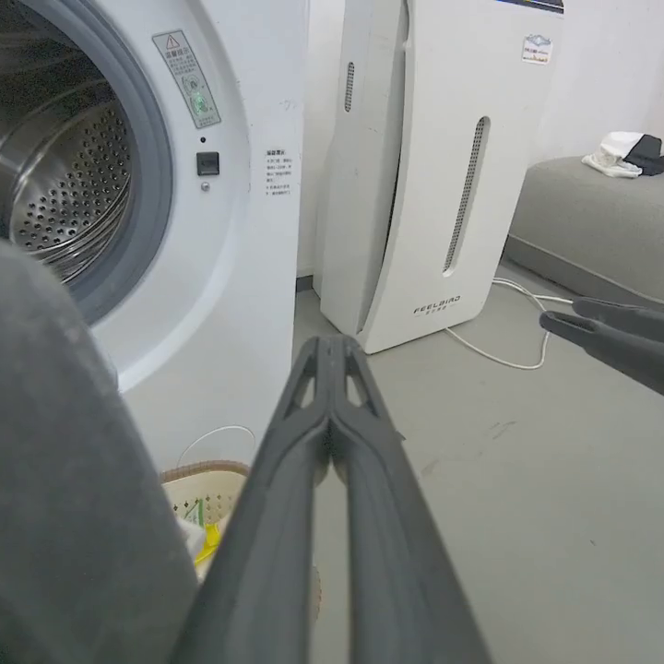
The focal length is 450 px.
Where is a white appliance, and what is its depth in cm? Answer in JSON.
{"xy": [444, 58], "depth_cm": 68.0}
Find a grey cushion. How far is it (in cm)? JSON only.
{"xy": [658, 241], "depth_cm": 100.1}
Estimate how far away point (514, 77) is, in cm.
77.1
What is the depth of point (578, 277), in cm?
118.9
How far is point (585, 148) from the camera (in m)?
1.378
